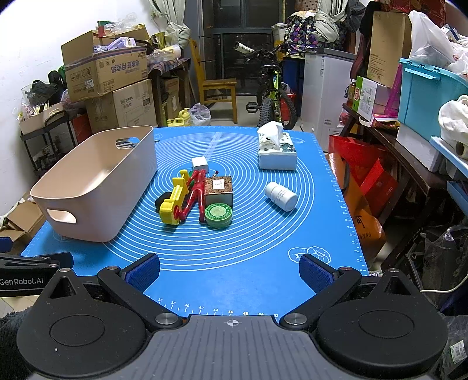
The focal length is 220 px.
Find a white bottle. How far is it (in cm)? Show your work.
Position in the image: (280, 195)
Endpoints: (265, 187), (295, 205)
Span in pixels = √((295 - 265)² + (205 - 187)²) = 35 px
Actual span ≈ 6.9 cm
Depth = focal length × actual span / span in pixels = 220 × 6.9 / 35 = 43.4 cm
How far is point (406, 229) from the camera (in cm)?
71.8
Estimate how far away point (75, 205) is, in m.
0.275
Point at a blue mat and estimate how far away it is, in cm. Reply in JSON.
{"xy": [234, 257], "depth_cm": 32.9}
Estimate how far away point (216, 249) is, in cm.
34.2
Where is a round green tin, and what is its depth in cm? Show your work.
Position in the image: (218, 214)
Endpoints: (205, 215), (232, 215)
Span in pixels = 232 - 205 = 27 px
Actual span ≈ 4.6 cm
Depth = focal length × actual span / span in pixels = 220 × 4.6 / 27 = 37.5 cm
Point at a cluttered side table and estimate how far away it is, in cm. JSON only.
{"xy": [400, 155], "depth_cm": 61.2}
